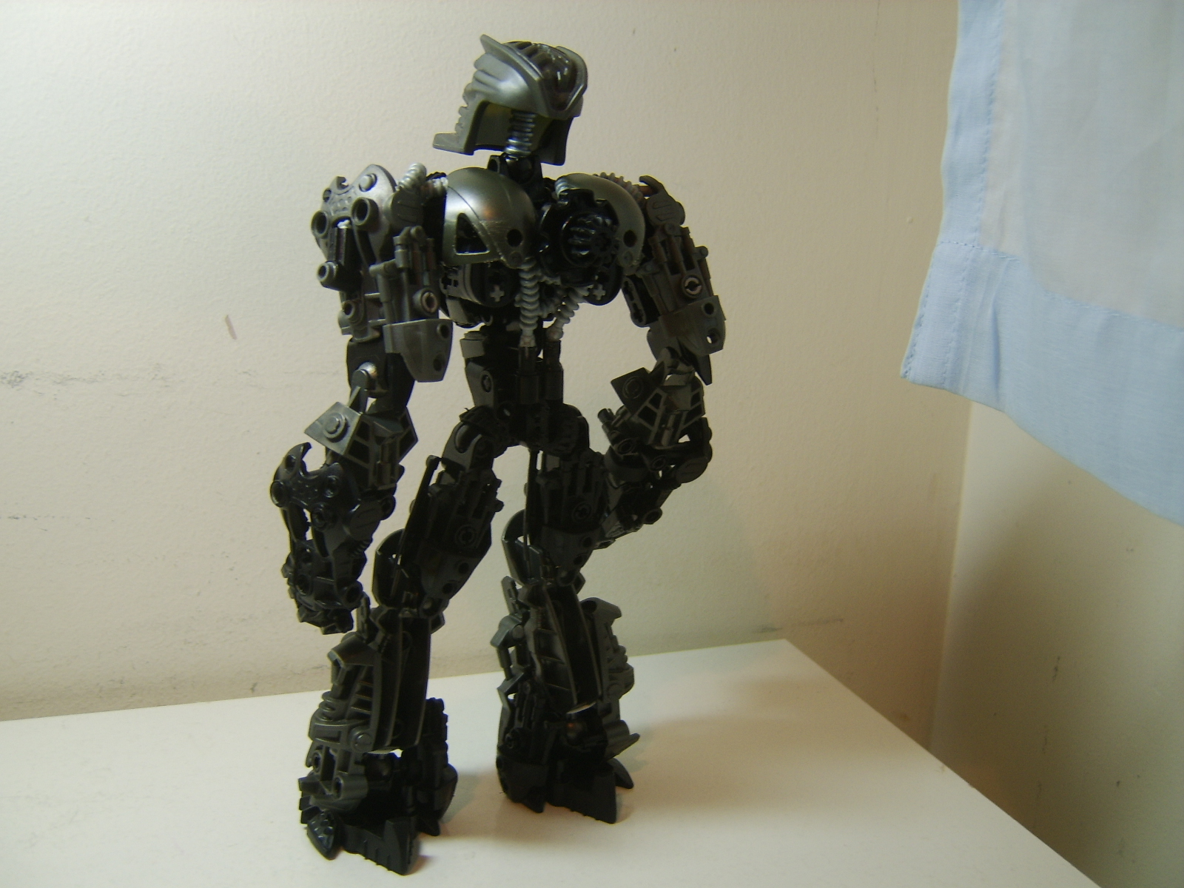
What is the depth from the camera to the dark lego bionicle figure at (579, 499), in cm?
35.8
